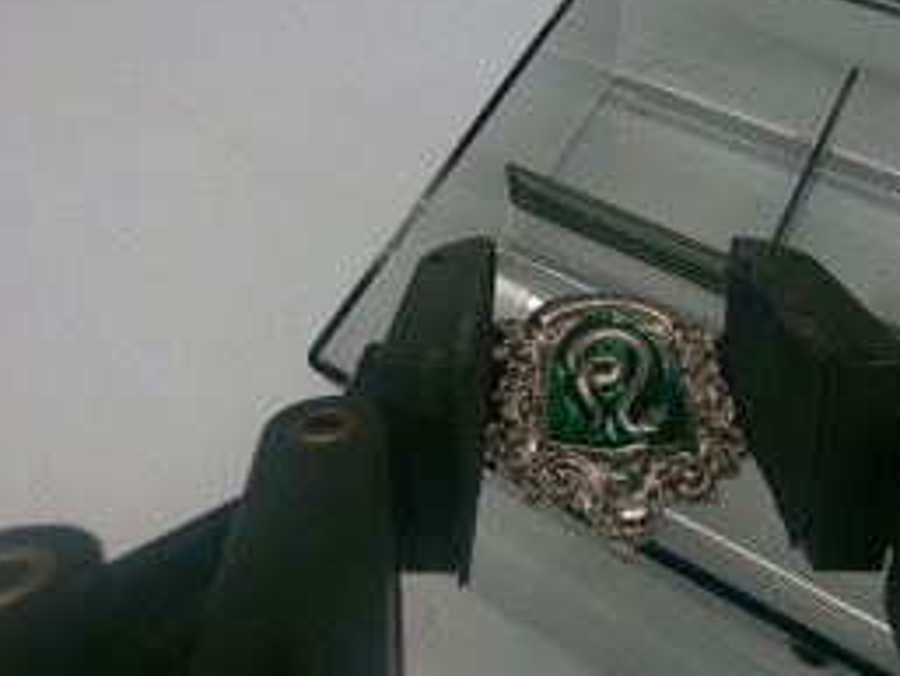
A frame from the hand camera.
Q1. Width across the green-and-silver crest badge, please.
A1. approx. 1.2 inches

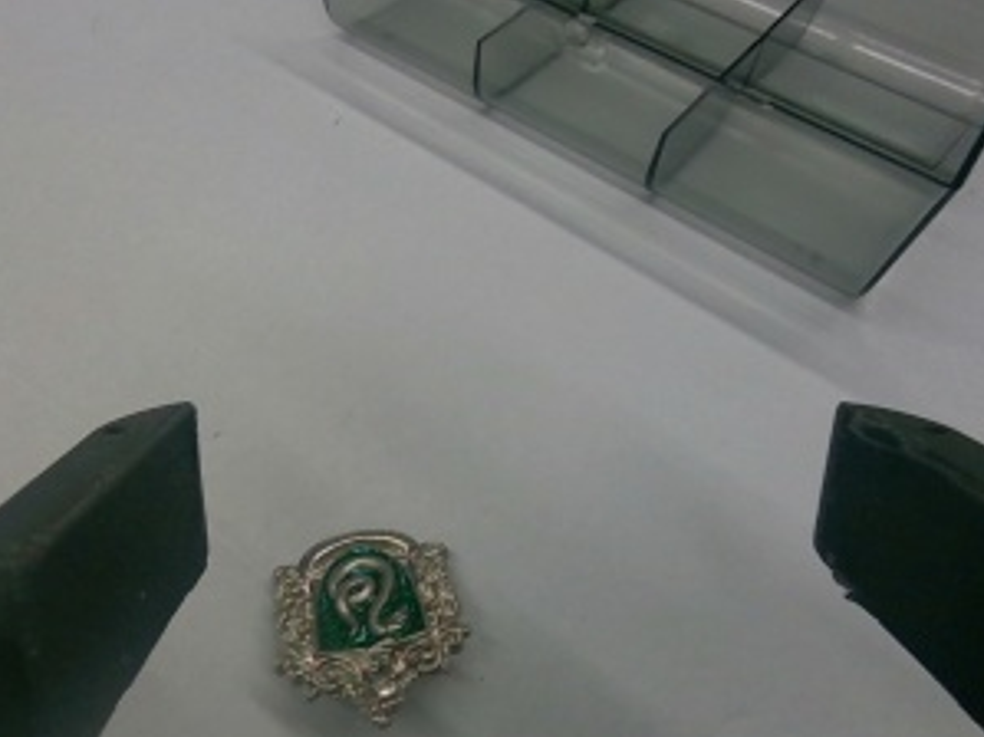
Q2. Width across the silver crest badge, please.
A2. approx. 1.3 inches

